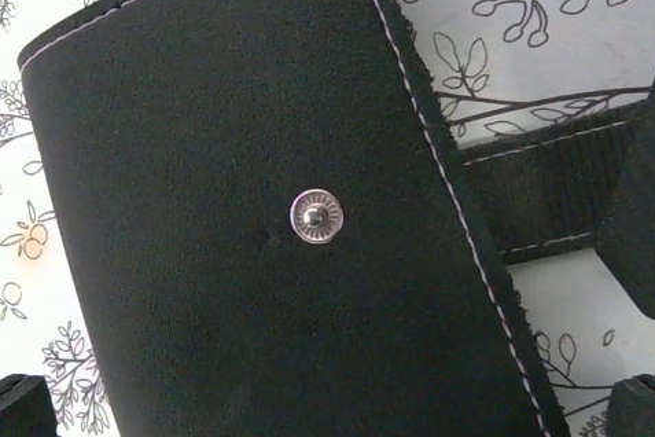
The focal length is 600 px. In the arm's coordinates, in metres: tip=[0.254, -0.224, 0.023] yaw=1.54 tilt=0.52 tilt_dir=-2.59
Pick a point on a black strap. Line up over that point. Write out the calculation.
Black strap: pixel (554, 183)
Where the gripper would land: (338, 401)
Error right in the image ≈ 0.035 m
Error up in the image ≈ 0.035 m
Image right, in the arm's axes = (cos(yaw), sin(yaw)) = (cos(1.54), sin(1.54)) = (0.031, 1.000)
Image up, in the arm's axes = (-sin(yaw), cos(yaw)) = (-1.000, 0.031)
Move = error right * image right + error up * image up = 0.035 * (0.031, 1.000) + 0.035 * (-1.000, 0.031) = (-0.034, 0.036) m
Goal = tip + move = (0.254, -0.224) + (-0.034, 0.036) = (0.220, -0.188) m
Distance to move = sqrt((-0.034)^2 + 0.036^2) = 0.050 m
Already lined up (within 0.02 m)? 0.050 >= 0.02, so no
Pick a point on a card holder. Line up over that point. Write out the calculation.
Card holder: pixel (286, 235)
Where the gripper would land: (338, 401)
Error right in the image ≈ -0.009 m
Error up in the image ≈ 0.027 m
Image right, in the arm's axes = (cos(yaw), sin(yaw)) = (cos(1.54), sin(1.54)) = (0.031, 1.000)
Image up, in the arm's axes = (-sin(yaw), cos(yaw)) = (-1.000, 0.031)
Move = error right * image right + error up * image up = -0.009 * (0.031, 1.000) + 0.027 * (-1.000, 0.031) = (-0.027, -0.008) m
Goal = tip + move = (0.254, -0.224) + (-0.027, -0.008) = (0.227, -0.232) m
Distance to move = sqrt((-0.027)^2 + (-0.008)^2) = 0.028 m
Already lined up (within 0.02 m)? 0.028 >= 0.02, so no
